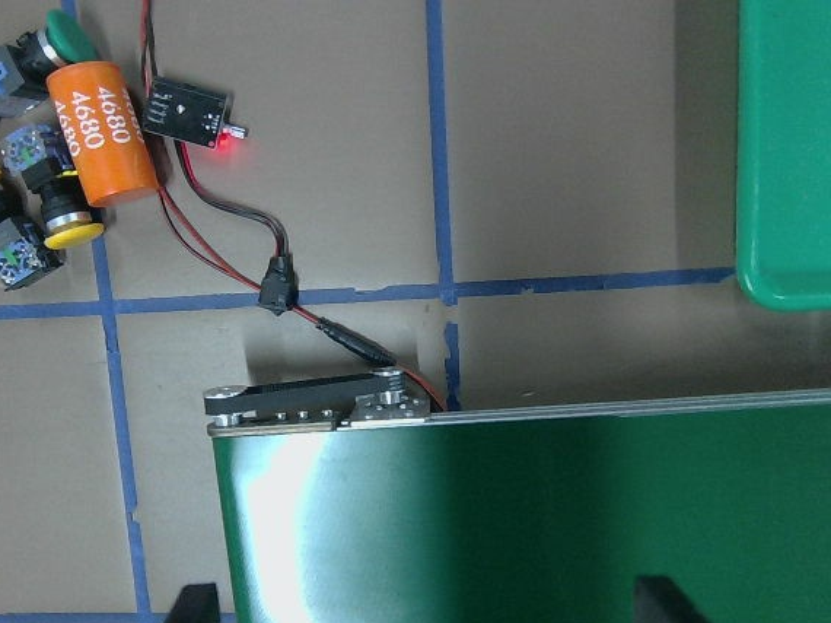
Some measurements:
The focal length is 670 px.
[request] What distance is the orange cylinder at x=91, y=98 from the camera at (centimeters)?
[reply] Estimated at 42.1cm.
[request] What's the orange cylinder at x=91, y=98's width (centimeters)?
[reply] About 4.4cm, judging by the image.
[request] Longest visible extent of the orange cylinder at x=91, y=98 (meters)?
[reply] It measures roughly 0.087m.
